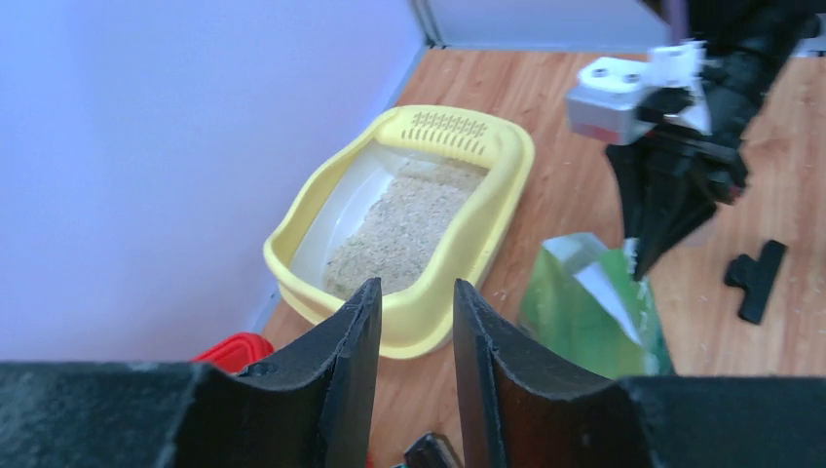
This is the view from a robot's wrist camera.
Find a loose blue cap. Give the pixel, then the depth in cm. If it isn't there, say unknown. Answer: unknown
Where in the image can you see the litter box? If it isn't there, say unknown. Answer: (488, 229)
